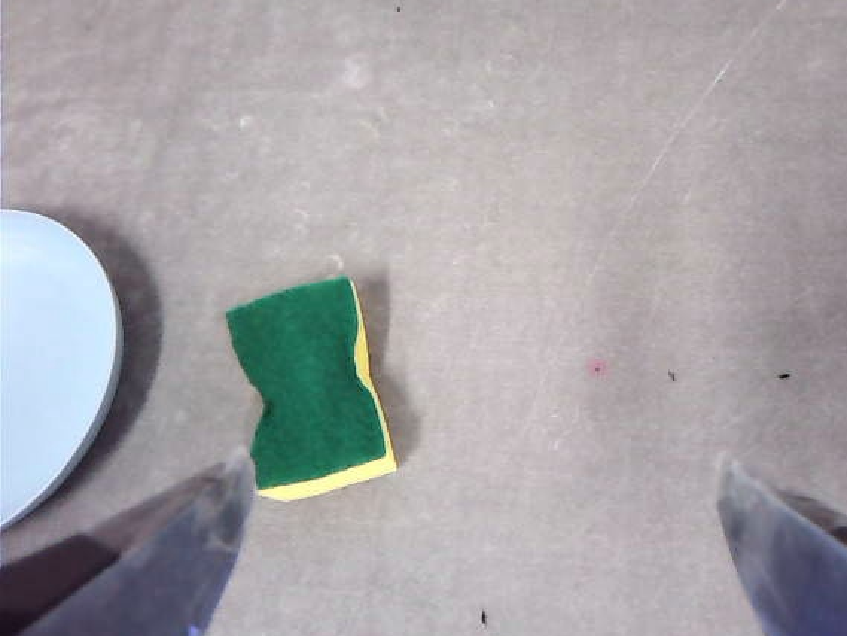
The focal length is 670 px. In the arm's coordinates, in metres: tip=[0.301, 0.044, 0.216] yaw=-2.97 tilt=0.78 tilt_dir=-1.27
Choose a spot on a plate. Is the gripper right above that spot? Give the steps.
Plate: at (61, 323)
Going straight down, the gripper lands at: (533, 563)
Error right in the image ≈ -0.272 m
Error up in the image ≈ 0.131 m
Image right, in the arm's axes = (cos(yaw), sin(yaw)) = (cos(-2.97), sin(-2.97)) = (-0.985, -0.171)
Image up, in the arm's axes = (-sin(yaw), cos(yaw)) = (0.171, -0.985)
Move = error right * image right + error up * image up = -0.272 * (-0.985, -0.171) + 0.131 * (0.171, -0.985) = (0.290, -0.083) m
New position = tip + move = (0.301, 0.044) + (0.290, -0.083) = (0.591, -0.039) m
Length of the move = sqrt(0.290^2 + (-0.083)^2) = 0.302 m
Lined up (within 0.02 m)? 0.302 >= 0.02, so no
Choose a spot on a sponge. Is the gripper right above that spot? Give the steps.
Sponge: at (299, 338)
Going straight down, the gripper lands at: (533, 563)
Error right in the image ≈ -0.115 m
Error up in the image ≈ 0.104 m
Image right, in the arm's axes = (cos(yaw), sin(yaw)) = (cos(-2.97), sin(-2.97)) = (-0.985, -0.171)
Image up, in the arm's axes = (-sin(yaw), cos(yaw)) = (0.171, -0.985)
Move = error right * image right + error up * image up = -0.115 * (-0.985, -0.171) + 0.104 * (0.171, -0.985) = (0.131, -0.083) m
New position = tip + move = (0.301, 0.044) + (0.131, -0.083) = (0.432, -0.039) m
Length of the move = sqrt(0.131^2 + (-0.083)^2) = 0.155 m
Lined up (within 0.02 m)? 0.155 >= 0.02, so no
